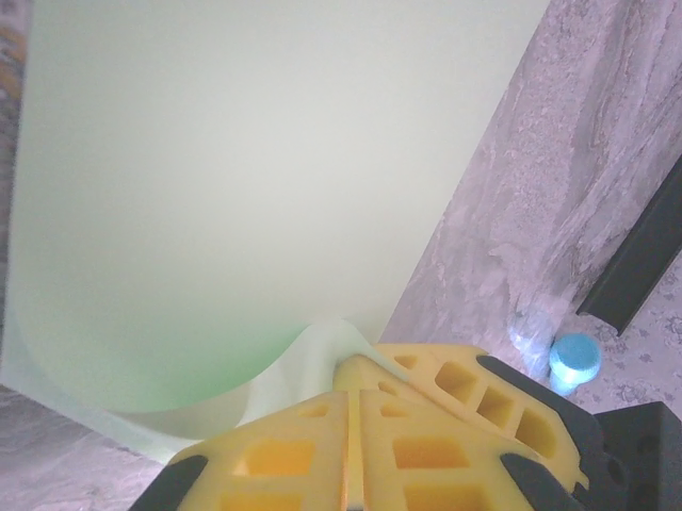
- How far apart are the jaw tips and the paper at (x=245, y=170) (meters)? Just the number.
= 0.057
